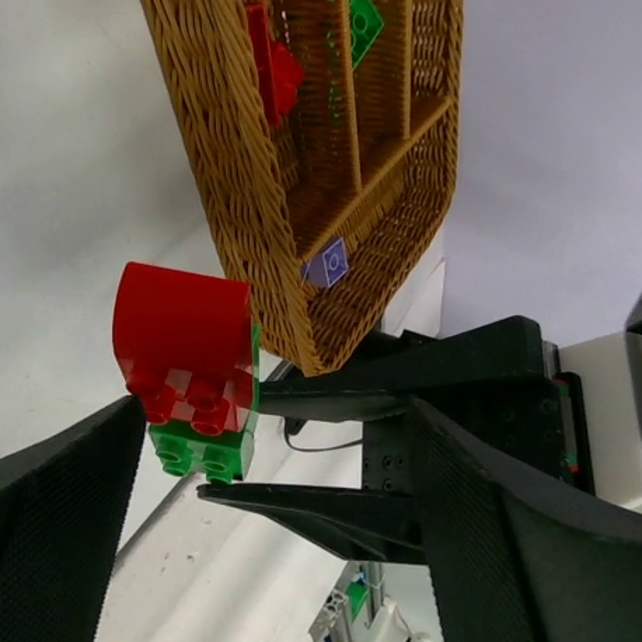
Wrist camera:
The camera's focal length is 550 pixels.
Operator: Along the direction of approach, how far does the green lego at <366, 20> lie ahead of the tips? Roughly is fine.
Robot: ~34 cm.
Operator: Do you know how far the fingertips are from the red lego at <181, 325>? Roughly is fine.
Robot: ~3 cm.
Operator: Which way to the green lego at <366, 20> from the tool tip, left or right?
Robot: Right.
